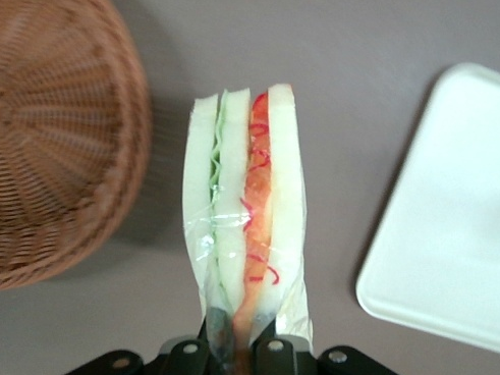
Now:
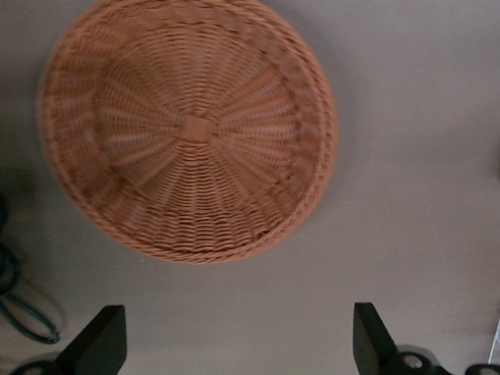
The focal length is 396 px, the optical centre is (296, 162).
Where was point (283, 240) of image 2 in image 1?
[67, 286]
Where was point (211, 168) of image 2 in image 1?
out of view
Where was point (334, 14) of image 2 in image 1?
[198, 34]
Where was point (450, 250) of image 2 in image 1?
hidden
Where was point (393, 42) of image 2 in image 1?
[259, 88]
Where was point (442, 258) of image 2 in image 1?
hidden
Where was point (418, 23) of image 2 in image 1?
[291, 77]
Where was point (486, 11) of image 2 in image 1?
[369, 90]
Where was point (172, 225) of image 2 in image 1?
out of view
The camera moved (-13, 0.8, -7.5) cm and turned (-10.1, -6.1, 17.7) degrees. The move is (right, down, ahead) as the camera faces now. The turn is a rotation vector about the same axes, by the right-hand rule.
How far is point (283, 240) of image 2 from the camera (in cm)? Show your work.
In image 1: (67, 286)
Lens distortion: small
With the camera's turn undone = (67, 286) rotated by (10.1, 6.1, -17.7) degrees = (162, 260)
Disparity in x = 162 − 283 = -121 px
Pixels from centre = 162 − 296 = -134 px
Depth = (focal length × move right − pixels from centre × move ahead) / disparity = (396 × (-13) − (-134) × (-7.5)) / (-121) = (-5148 − 1005) / (-121) = -6153 / (-121) = 50.9 cm
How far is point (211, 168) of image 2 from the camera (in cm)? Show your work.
In image 1: out of view, so can't triangulate
Depth by eye ≈ 44.6 cm
